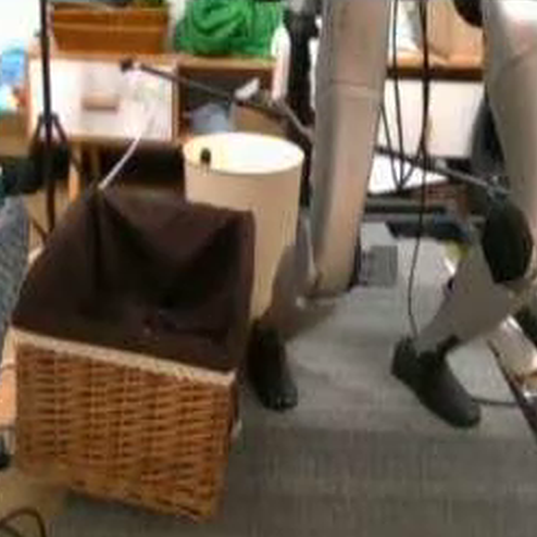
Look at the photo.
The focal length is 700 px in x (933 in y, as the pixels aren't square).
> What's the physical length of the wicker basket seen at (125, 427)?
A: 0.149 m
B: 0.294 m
B
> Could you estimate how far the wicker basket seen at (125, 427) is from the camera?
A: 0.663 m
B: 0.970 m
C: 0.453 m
B
